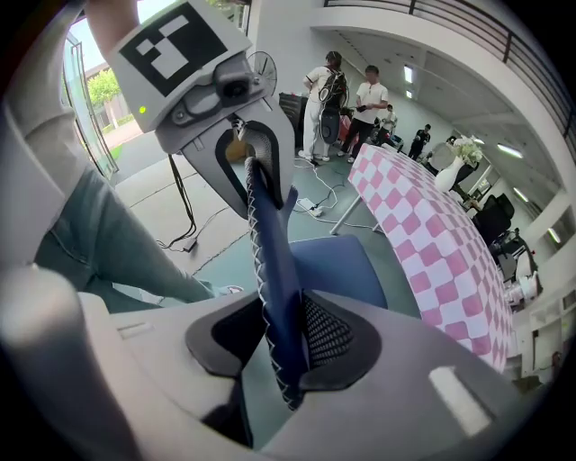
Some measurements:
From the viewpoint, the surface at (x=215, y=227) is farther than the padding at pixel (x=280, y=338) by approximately 0.954 m.
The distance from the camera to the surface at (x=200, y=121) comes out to 0.081 m.
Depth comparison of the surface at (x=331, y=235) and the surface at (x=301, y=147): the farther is the surface at (x=301, y=147).
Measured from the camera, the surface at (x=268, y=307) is 0.087 m away.
